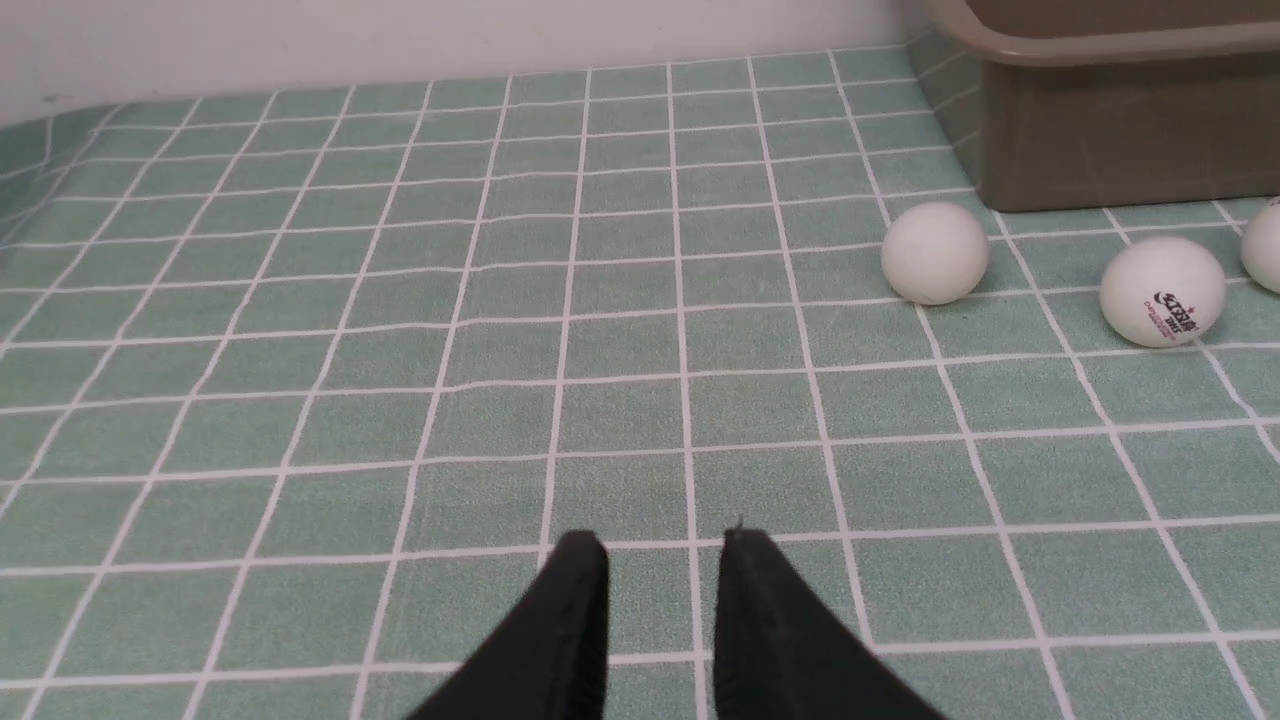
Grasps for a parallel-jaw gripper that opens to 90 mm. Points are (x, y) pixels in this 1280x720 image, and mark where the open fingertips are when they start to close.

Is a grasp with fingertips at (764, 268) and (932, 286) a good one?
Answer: No

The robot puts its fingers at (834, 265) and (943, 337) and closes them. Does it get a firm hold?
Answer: No

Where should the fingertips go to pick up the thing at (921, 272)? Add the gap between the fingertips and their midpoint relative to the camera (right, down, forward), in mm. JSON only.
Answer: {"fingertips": [[861, 273], [1002, 285]], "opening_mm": 55, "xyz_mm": [115, -37, 365]}

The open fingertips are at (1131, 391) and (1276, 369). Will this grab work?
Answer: No

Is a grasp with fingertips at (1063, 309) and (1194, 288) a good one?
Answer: Yes

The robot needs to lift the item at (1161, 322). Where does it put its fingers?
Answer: [[1063, 296], [1244, 347]]

